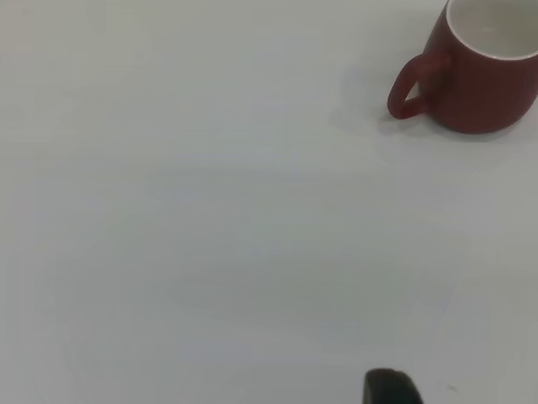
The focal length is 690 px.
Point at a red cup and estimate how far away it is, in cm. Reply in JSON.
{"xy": [488, 65], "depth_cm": 49.2}
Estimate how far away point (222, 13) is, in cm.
62.5
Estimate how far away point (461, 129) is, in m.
0.560
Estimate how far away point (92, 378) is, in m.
0.476
